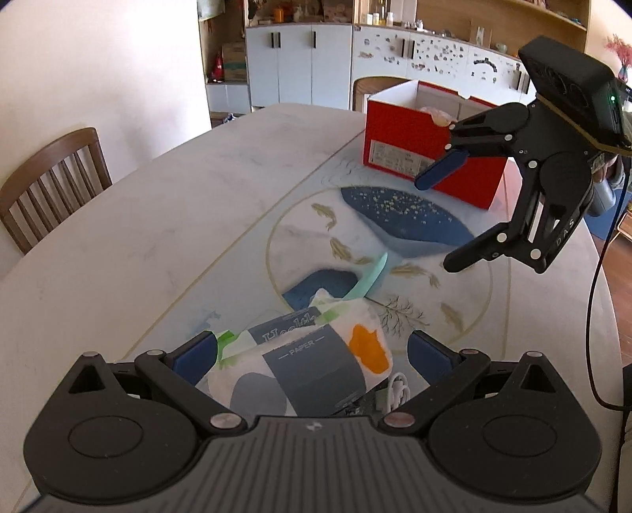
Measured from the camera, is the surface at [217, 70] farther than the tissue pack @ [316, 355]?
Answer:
Yep
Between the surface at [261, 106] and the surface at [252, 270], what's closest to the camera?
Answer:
The surface at [252, 270]
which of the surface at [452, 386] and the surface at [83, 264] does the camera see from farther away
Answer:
The surface at [83, 264]
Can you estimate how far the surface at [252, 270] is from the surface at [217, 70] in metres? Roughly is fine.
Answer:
Around 2.87m
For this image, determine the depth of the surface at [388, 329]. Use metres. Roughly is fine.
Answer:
Around 0.23m
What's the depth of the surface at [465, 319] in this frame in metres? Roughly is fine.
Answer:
Around 0.24m
